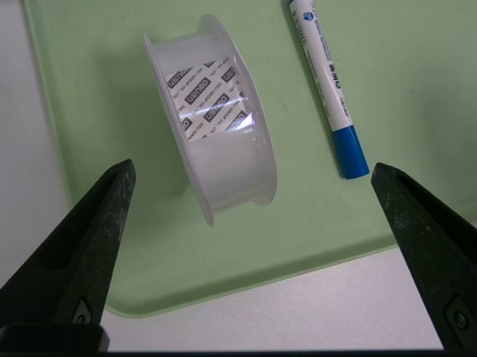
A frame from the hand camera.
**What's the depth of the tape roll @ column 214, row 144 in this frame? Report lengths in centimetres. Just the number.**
13.2

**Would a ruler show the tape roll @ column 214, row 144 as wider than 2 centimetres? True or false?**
true

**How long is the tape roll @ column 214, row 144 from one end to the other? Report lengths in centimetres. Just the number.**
8.1

